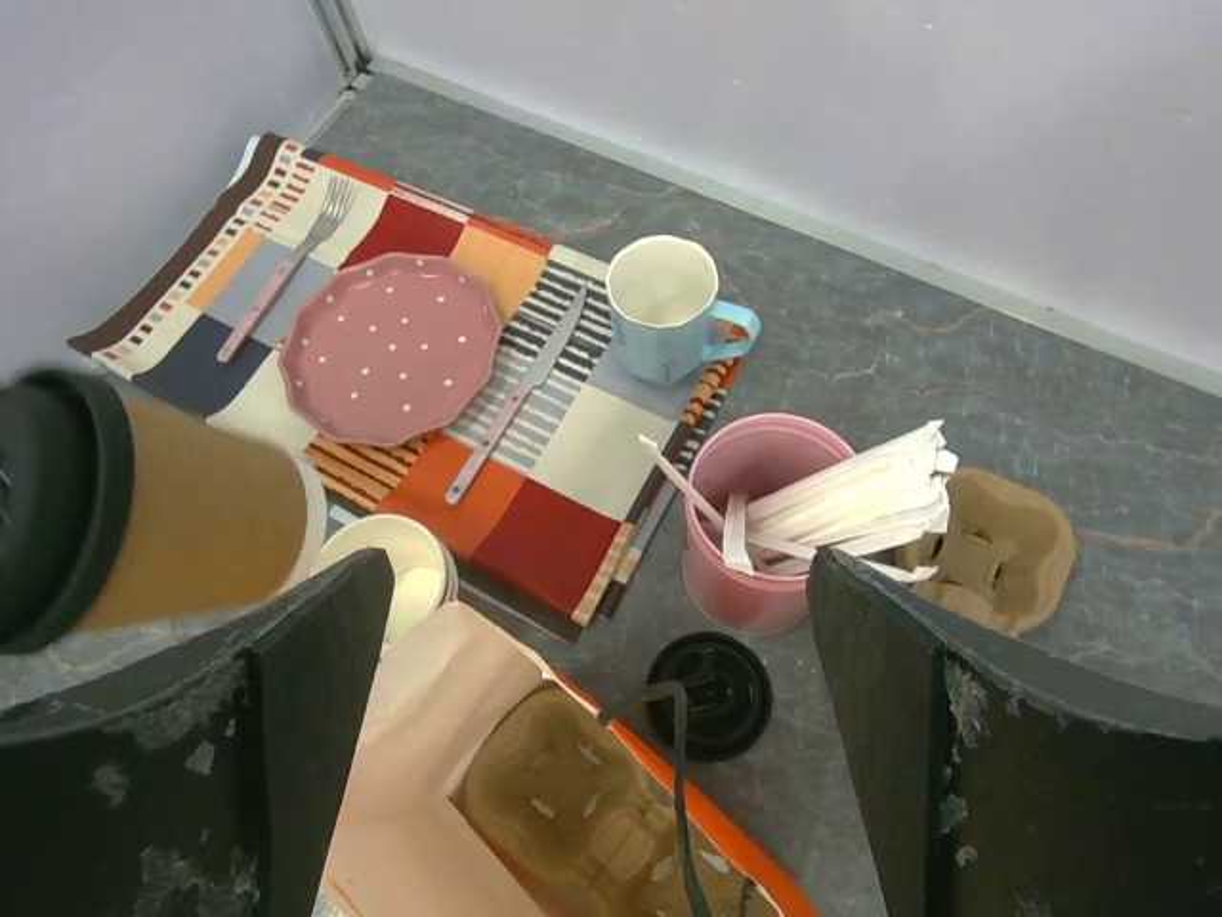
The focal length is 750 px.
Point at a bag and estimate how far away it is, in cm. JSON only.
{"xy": [493, 801], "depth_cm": 48.5}
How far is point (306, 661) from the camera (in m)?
0.11
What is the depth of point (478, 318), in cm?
66.5
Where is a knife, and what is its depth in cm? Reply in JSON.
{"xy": [554, 348], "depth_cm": 65.9}
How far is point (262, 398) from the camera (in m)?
0.66
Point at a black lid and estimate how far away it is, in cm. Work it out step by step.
Location: (65, 430)
Edge pixels: (66, 373), (66, 631)
Span in pixels = 631 - 373 = 258 px
Real span ≈ 7.5 cm
Distance = focal length * real span / span in pixels = 750 * 7.5 / 258 = 21.8 cm
